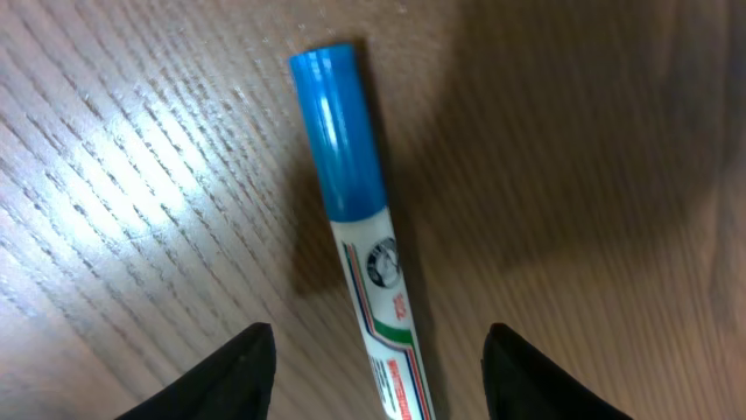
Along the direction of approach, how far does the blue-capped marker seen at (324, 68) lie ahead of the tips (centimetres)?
1.4cm

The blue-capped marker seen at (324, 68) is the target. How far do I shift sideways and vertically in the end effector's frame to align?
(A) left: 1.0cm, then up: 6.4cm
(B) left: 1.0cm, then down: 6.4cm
(A) left: 1.0cm, then up: 6.4cm

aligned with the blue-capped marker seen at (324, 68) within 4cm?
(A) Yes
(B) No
(B) No

